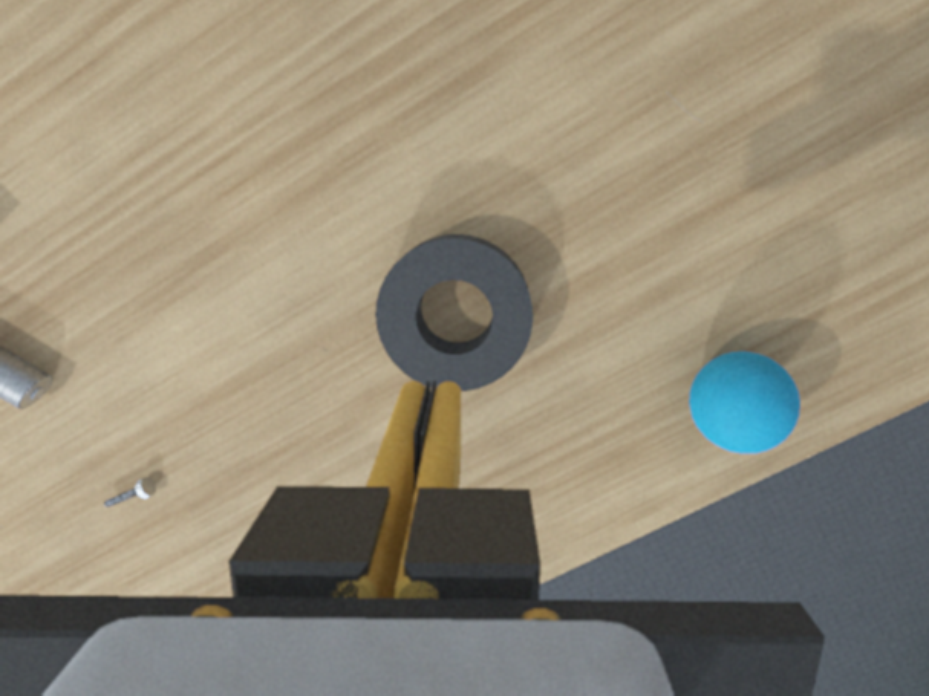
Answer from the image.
Pointing the fingers straight at the bolt at (141, 490) calls for a shift of fifteen centimetres to the left and nine centimetres down.
Relative to my fingers, the ball at (744, 403) is on my right.
The lateral and vertical move bringing the gripper in line with the spot at (681, 208) is ten centimetres to the right and four centimetres up.
The end effector reaches the spot at (127, 71) with its fingertips after moving thirteen centimetres to the left, nine centimetres up and fourteen centimetres forward.
For the fingers to line up with the spot at (848, 393), the hand should shift eighteen centimetres to the right.
The gripper's remaining advance to be level with the roll of tape at (440, 352) is eleven centimetres.
